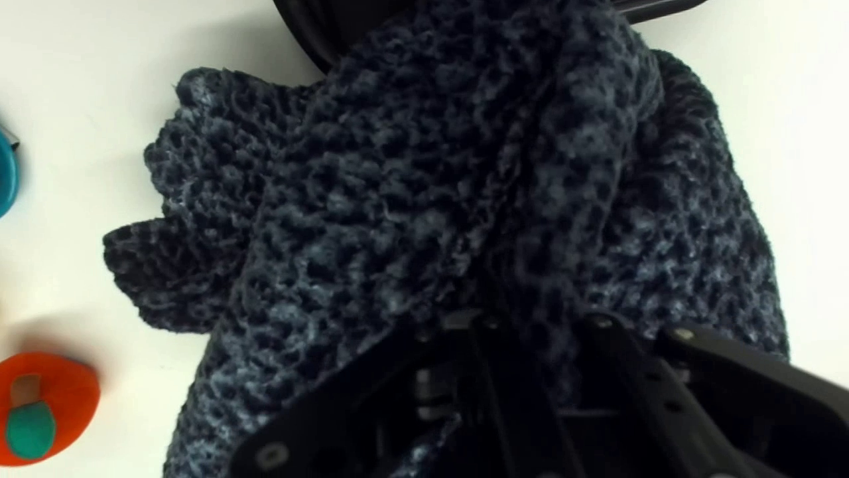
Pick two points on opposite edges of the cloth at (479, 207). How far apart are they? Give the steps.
Actual span ≈ 29.3 cm
Endpoints: (120, 288), (728, 151)
Span in the image = √((728 - 120)² + (288 - 151)²) = 623 px
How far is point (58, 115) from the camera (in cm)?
30.7
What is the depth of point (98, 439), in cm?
42.8
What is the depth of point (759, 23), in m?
0.291
